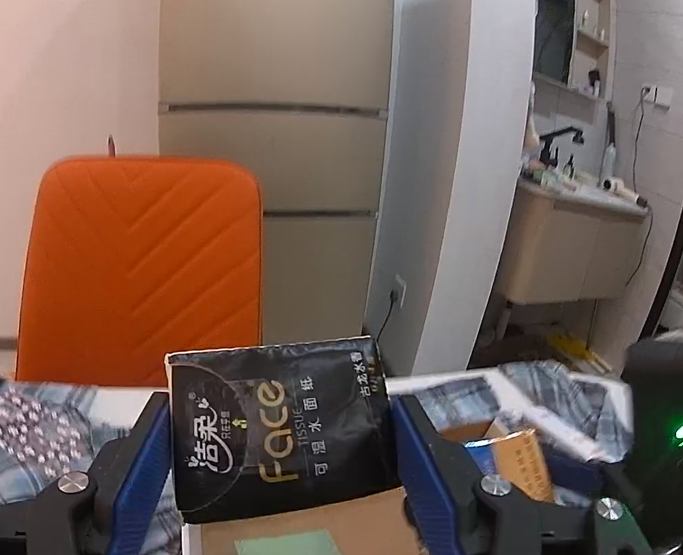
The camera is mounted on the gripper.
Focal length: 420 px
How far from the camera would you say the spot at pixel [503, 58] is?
101.4 centimetres
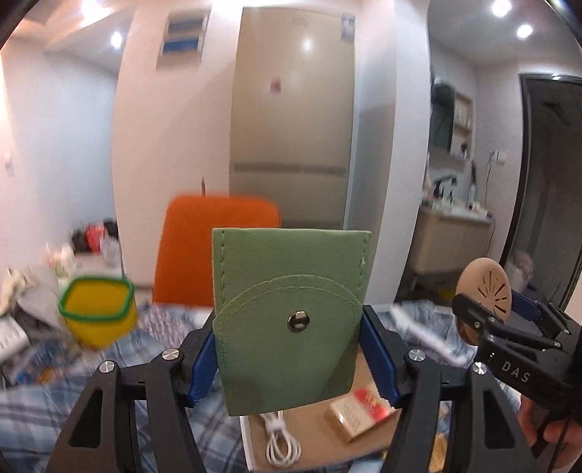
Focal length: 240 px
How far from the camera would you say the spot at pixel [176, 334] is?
31.9 centimetres
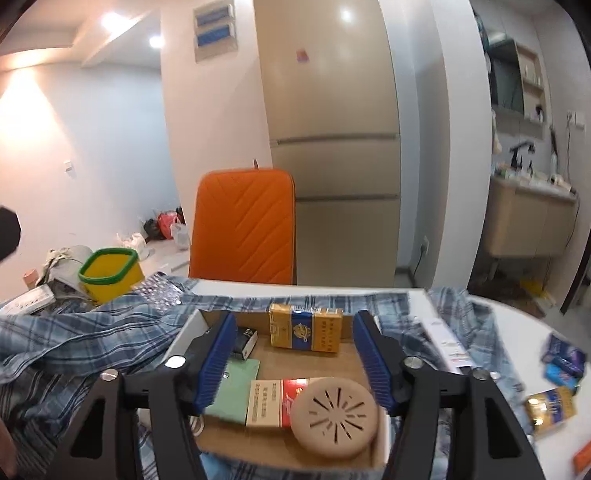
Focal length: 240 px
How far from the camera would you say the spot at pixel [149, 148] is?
257.0 centimetres
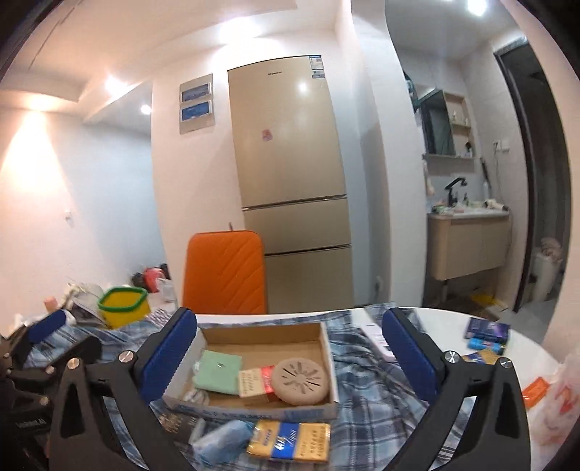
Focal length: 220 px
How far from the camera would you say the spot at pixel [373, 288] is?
155.4 centimetres
